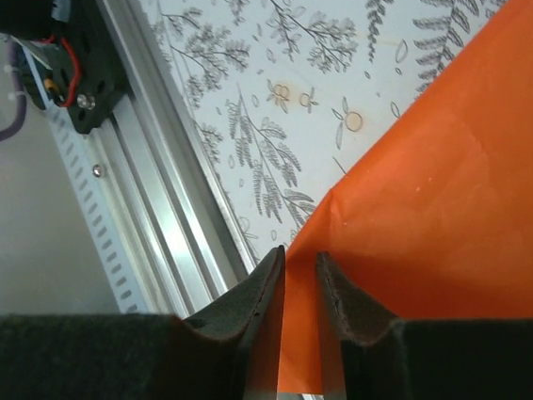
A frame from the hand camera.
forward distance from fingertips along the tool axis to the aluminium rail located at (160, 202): 8.4 cm.
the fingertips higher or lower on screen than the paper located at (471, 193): Lower.
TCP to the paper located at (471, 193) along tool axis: 0.7 cm.
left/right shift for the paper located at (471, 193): Right 6.1 cm.
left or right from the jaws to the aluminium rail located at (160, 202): Left.
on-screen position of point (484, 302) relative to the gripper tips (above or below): Below.
